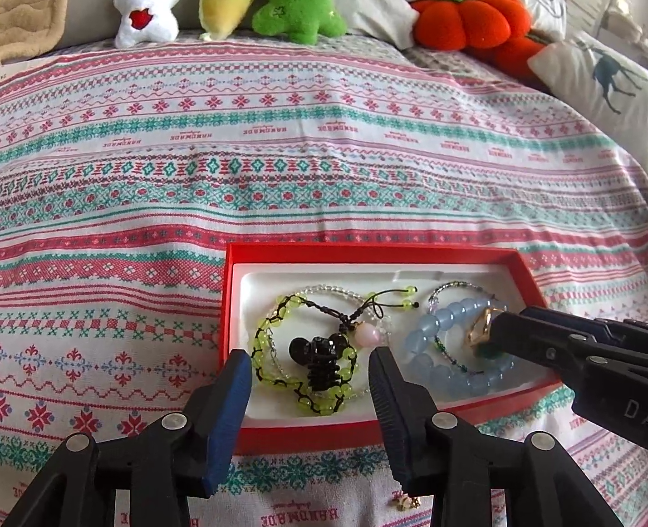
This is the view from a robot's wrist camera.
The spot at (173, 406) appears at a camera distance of 14.4 centimeters.
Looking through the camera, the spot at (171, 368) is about 15.6 centimeters away.
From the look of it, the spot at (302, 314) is 16.3 centimeters from the camera.
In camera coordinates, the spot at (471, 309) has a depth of 17.8 centimeters.
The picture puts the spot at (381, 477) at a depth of 14.4 centimeters.
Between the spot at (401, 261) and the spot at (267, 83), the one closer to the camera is the spot at (401, 261).
